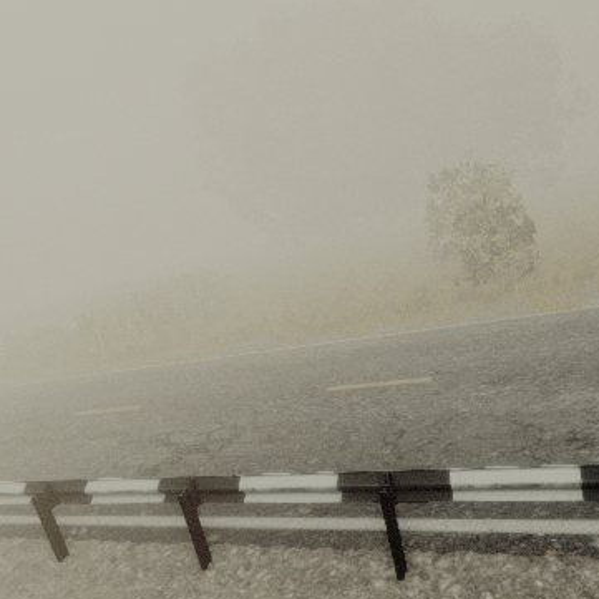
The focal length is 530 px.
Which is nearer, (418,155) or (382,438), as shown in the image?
(382,438)

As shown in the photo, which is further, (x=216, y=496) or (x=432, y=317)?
(x=432, y=317)

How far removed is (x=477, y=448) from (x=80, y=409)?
891 cm

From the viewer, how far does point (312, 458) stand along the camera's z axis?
6544 mm

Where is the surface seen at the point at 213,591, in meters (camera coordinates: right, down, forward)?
(-0.82, 2.80, 4.75)

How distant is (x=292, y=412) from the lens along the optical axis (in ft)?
27.0

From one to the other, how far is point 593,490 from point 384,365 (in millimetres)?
5650

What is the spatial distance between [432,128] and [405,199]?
5.67 m

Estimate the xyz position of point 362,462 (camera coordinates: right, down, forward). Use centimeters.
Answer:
(76, 197, 616)

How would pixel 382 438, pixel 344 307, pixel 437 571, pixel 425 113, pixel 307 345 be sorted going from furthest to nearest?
1. pixel 425 113
2. pixel 344 307
3. pixel 307 345
4. pixel 382 438
5. pixel 437 571

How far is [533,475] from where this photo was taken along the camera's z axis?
3997 millimetres

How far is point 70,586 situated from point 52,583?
303mm

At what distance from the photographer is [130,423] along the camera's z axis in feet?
31.5

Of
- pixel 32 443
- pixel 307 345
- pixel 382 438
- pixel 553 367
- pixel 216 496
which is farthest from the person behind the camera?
pixel 307 345

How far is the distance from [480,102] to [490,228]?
31564 mm

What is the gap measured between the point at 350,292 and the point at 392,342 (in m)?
6.47

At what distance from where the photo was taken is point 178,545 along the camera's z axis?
5610 mm

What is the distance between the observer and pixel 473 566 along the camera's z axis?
424 cm

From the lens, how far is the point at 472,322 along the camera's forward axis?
11449mm

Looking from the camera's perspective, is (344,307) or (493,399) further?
(344,307)
